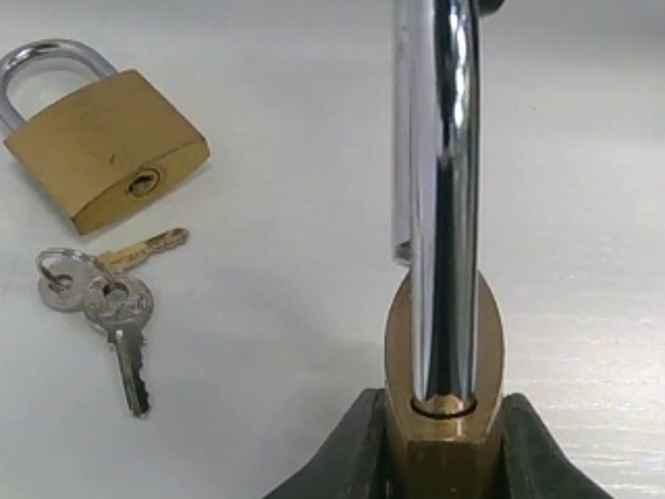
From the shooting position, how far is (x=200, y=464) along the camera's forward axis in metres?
0.171

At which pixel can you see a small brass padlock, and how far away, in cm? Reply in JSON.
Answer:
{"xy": [109, 142], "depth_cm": 20.2}

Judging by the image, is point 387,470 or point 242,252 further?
point 242,252

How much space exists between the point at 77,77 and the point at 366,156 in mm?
80

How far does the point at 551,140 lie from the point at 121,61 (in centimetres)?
11.8

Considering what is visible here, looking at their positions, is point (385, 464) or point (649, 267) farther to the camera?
point (649, 267)

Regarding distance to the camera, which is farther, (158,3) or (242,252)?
(158,3)

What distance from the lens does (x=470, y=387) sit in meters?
0.095

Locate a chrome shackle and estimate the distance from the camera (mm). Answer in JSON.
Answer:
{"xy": [435, 152], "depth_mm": 91}

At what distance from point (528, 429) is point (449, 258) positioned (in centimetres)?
4.0

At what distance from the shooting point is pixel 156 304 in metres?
0.192

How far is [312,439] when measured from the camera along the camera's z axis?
0.172 m

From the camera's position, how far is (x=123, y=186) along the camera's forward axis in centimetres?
19.8

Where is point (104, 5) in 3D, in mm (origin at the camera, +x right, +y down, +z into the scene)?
(-63, -68, 245)

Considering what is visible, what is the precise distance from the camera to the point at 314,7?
24.3 centimetres

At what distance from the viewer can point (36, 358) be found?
18.6 cm

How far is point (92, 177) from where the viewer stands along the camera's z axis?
0.647ft

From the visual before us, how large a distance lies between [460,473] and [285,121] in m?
0.144

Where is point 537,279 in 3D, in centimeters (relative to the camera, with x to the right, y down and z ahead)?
(5.0, 0.7, 19.1)
